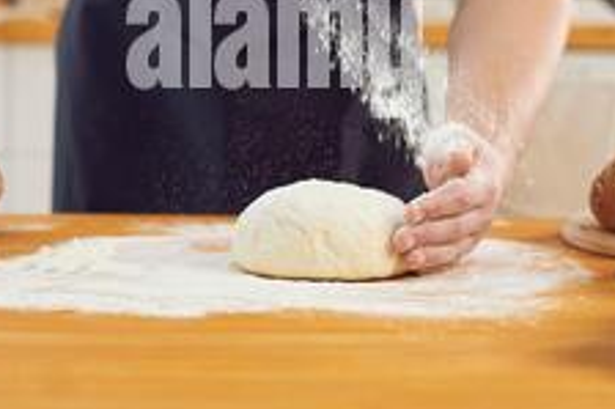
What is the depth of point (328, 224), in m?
0.959
